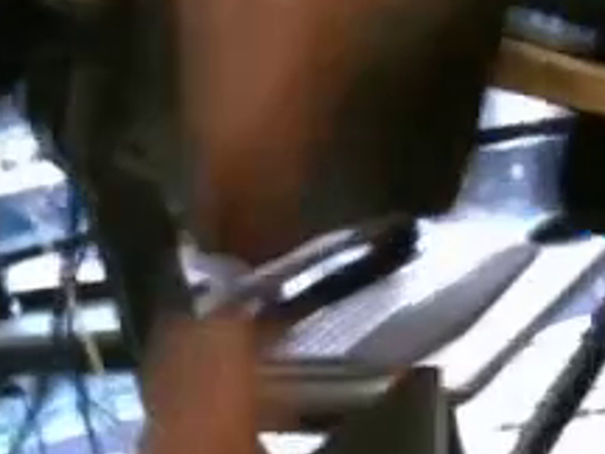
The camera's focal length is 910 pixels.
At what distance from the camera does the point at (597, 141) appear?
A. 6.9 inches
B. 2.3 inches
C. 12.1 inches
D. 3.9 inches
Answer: A. 6.9 inches
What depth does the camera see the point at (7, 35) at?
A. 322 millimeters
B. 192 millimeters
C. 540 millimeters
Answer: B. 192 millimeters
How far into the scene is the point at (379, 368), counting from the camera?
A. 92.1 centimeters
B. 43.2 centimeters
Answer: A. 92.1 centimeters
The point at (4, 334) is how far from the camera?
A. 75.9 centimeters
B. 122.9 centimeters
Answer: B. 122.9 centimeters
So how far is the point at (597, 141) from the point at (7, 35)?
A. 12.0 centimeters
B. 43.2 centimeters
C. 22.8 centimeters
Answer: A. 12.0 centimeters
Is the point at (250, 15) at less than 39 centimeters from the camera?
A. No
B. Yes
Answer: B. Yes
